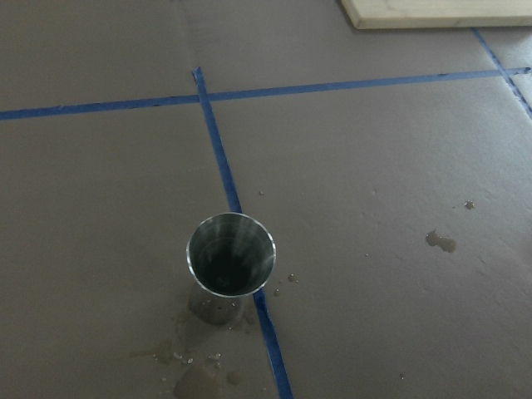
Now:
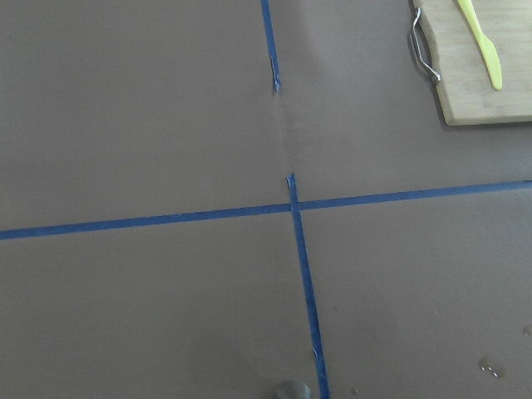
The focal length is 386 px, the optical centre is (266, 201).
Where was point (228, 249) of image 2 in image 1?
[125, 140]
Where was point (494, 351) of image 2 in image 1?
[440, 226]
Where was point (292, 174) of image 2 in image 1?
[198, 67]
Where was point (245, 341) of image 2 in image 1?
[151, 235]
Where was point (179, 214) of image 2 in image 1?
[63, 107]
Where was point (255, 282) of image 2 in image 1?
[161, 172]
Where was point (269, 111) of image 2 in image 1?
[169, 13]
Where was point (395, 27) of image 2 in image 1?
out of view
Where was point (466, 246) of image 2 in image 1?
[393, 130]
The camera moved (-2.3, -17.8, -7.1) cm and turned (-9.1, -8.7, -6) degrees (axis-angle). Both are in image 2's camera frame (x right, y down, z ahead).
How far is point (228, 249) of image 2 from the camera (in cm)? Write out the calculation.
Match in image 1: (125, 140)
Lens distortion: small
With the camera's turn undone = (125, 140) rotated by (9.1, 8.7, 6) degrees = (194, 67)
Disparity in y = 67 - 249 = -182 px
Pixels from centre = 67 - 201 = -134 px
Depth = (focal length * move down - pixels from centre * move ahead) / disparity = (386 * (-17.8) - (-134) * (-7.1)) / (-182) = (-6870.8 - 951.4) / (-182) = -7822.2 / (-182) = 43.0 cm
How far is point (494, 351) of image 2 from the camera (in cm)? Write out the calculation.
Match in image 1: (440, 226)
Lens distortion: small
With the camera's turn undone = (440, 226) rotated by (9.1, 8.7, 6) degrees = (515, 187)
Disparity in y = 187 - 351 = -164 px
Pixels from centre = 187 - 201 = -14 px
Depth = (focal length * move down - pixels from centre * move ahead) / disparity = (386 * (-17.8) - (-14) * (-7.1)) / (-164) = (-6870.8 - 99.4) / (-164) = -6970.2 / (-164) = 42.5 cm
